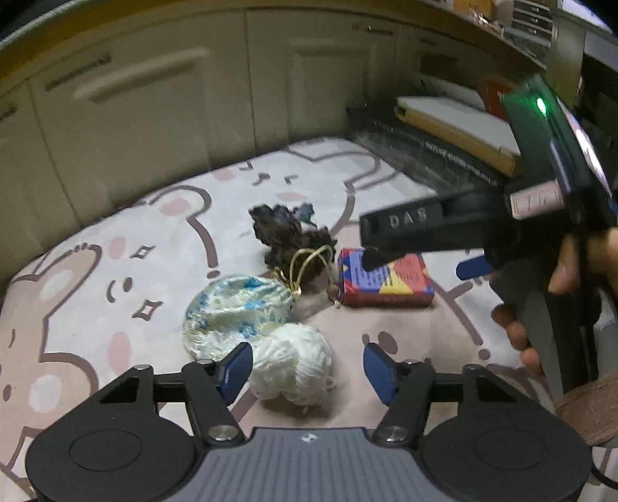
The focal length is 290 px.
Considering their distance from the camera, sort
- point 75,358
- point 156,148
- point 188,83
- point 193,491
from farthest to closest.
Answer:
point 156,148 > point 188,83 > point 75,358 > point 193,491

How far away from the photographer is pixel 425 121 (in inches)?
15.57

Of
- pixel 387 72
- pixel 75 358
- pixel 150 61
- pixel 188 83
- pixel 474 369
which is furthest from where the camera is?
pixel 387 72

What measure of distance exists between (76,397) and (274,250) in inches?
9.96

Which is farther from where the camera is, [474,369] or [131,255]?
[131,255]

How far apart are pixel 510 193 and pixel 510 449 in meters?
0.12

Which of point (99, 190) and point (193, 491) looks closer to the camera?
point (193, 491)

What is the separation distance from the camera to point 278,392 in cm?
19.1

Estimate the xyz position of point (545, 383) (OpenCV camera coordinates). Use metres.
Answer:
(0.237, 0.102, 0.201)

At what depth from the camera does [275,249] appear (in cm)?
27.5

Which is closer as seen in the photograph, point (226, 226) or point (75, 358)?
point (75, 358)

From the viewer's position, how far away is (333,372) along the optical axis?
0.737 ft

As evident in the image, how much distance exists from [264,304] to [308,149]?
1.253ft

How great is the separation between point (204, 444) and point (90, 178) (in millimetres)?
478

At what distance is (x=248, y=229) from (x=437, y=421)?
29.0 centimetres

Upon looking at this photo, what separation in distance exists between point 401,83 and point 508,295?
0.63m

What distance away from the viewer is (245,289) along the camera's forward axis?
24.5 centimetres

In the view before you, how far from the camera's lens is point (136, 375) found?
82 millimetres

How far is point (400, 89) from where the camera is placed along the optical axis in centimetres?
55.2

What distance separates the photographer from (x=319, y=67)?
431 millimetres

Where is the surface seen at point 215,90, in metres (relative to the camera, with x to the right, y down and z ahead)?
(-0.149, -0.308, 0.373)

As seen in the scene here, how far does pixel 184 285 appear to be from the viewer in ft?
0.94

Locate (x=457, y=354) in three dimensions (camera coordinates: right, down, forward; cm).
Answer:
(13.6, 6.7, 23.2)
